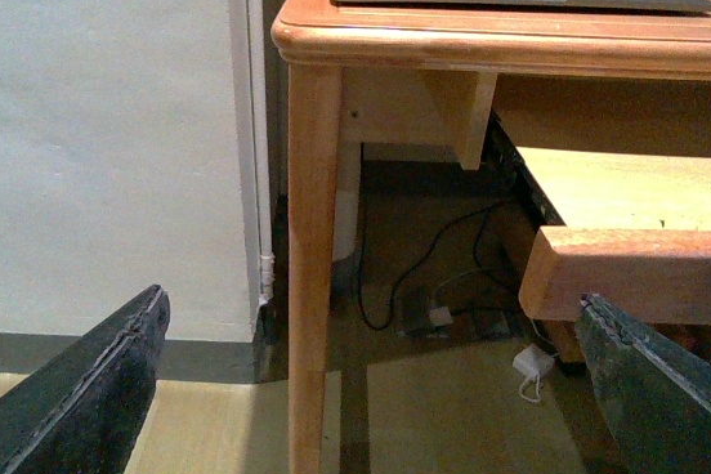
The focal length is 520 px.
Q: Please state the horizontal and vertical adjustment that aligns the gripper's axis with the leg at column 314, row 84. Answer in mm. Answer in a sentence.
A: Move the gripper 16 millimetres left and 39 millimetres down.
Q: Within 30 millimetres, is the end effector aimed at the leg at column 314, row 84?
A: no
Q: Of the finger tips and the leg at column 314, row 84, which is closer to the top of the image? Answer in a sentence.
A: The leg at column 314, row 84 is nearer the top of the image than the finger tips.
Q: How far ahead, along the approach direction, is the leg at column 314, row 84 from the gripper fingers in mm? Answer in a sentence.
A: It's 271 millimetres.
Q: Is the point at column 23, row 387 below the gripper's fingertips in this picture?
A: Yes.
